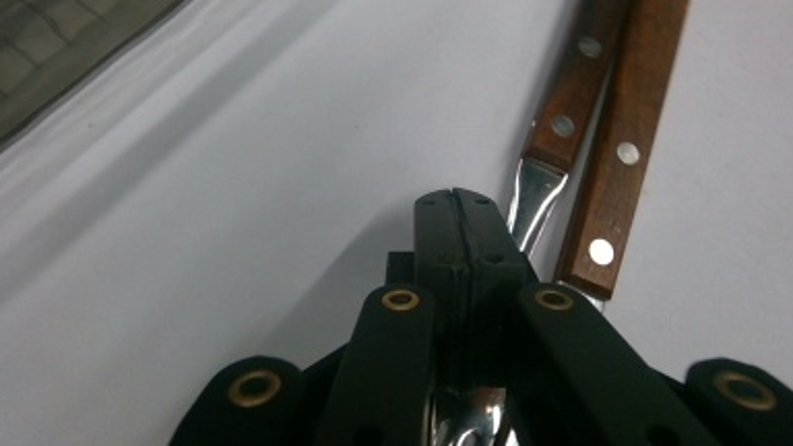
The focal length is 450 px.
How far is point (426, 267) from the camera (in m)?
0.077
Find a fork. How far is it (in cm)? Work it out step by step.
Location: (537, 199)
Endpoints: (548, 91), (595, 106)
Apparent size = √((595 - 548)² + (106 - 91)²) = 49 px
True size ≈ 1.4 cm
Distance = focal length · true size / apparent size = 450 · 1.4 / 49 = 12.9 cm
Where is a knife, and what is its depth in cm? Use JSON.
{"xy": [618, 199], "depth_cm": 11.2}
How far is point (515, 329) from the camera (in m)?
0.072
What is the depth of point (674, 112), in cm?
13.1
